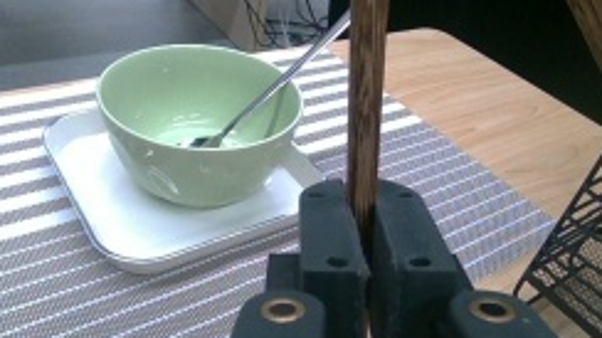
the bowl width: 4.4 inches
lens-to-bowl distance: 14.3 inches
